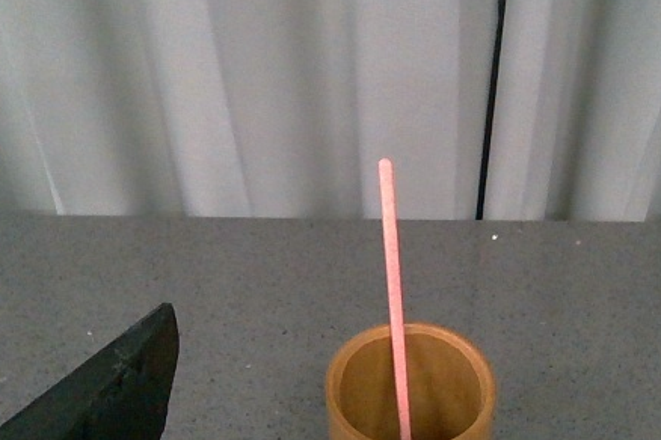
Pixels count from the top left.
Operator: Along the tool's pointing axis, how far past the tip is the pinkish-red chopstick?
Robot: 0.188m
